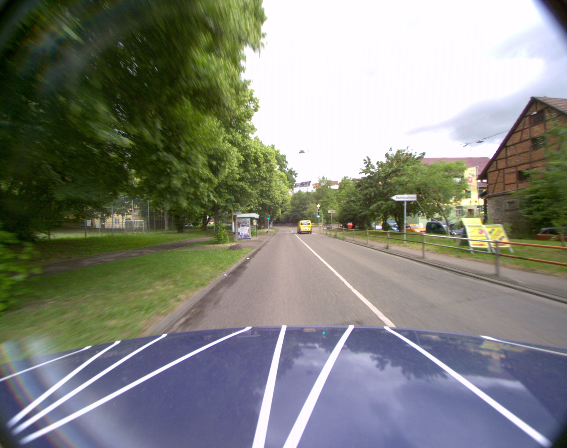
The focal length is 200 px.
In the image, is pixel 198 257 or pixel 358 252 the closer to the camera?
pixel 198 257

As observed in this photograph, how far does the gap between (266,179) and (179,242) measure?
432 inches

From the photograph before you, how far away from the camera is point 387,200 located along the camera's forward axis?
1752 centimetres

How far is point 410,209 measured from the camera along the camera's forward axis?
51.3 feet

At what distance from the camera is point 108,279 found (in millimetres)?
5849

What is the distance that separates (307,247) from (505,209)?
20.5m

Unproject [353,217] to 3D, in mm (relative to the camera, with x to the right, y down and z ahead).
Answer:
(11194, -1434, 32461)

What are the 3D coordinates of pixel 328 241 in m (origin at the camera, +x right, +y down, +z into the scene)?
(3.45, 1.24, 15.85)

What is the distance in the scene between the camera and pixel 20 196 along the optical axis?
440 inches

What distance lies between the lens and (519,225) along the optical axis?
17728 mm

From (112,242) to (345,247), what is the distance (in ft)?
52.9

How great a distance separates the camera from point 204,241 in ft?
64.5

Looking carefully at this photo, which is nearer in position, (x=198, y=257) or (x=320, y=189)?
(x=198, y=257)

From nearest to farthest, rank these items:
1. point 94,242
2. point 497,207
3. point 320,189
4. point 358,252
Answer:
point 358,252
point 94,242
point 497,207
point 320,189

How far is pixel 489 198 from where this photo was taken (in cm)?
2000

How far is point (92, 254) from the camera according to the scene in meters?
11.3

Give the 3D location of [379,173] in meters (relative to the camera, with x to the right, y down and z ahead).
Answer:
(7.68, -4.26, 16.05)

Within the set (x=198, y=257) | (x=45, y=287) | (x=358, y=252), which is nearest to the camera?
(x=45, y=287)

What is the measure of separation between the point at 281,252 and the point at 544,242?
12.8 metres

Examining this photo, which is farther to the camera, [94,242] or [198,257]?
[94,242]

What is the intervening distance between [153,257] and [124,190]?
5182 mm

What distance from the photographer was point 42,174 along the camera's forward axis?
7.86 metres

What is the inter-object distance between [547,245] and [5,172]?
19511 millimetres
